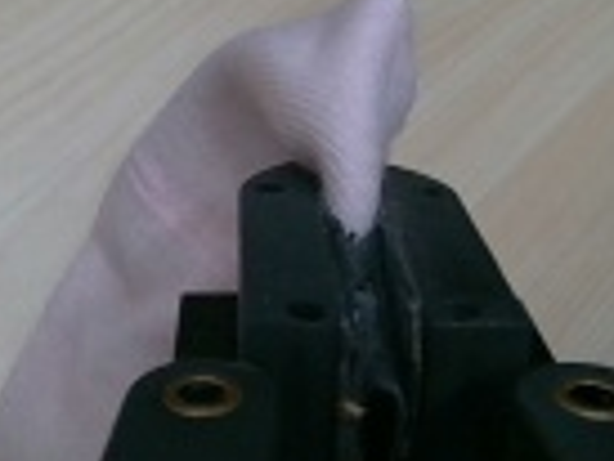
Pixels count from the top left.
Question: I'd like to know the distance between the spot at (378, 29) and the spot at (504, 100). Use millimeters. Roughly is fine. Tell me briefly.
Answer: Roughly 193 millimeters.

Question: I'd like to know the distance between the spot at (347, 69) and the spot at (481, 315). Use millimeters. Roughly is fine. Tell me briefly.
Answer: Roughly 44 millimeters.

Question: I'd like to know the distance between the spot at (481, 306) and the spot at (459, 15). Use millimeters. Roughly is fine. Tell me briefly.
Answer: Roughly 250 millimeters.

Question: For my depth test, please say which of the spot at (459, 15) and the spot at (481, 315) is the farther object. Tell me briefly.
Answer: The spot at (459, 15), by depth.

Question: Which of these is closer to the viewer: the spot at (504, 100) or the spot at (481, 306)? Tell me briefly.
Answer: Closer: the spot at (481, 306)

